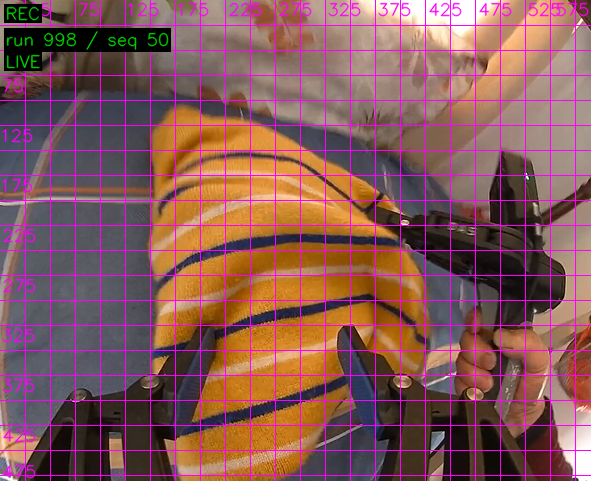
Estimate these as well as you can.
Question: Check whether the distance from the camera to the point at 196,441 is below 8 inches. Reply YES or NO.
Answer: YES.

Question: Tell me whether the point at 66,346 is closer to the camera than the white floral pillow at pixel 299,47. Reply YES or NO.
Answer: YES.

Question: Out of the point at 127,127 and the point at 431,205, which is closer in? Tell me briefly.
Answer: Closer: the point at 127,127

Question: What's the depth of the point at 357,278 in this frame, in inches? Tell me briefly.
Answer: Approximately 6.2 inches.

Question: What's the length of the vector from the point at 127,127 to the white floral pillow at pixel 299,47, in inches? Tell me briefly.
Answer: 7.9 inches or so.

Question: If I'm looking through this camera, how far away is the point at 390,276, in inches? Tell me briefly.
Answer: 6.4 inches, roughly.

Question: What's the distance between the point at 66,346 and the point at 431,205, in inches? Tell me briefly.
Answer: approx 22.4 inches

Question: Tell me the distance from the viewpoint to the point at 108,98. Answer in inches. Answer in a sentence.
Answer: I'd estimate 8.8 inches.

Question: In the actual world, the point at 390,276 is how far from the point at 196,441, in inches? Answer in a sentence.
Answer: I get 5.8 inches.

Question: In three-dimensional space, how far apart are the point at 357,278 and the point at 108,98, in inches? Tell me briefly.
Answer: Straight line: 13.3 inches.

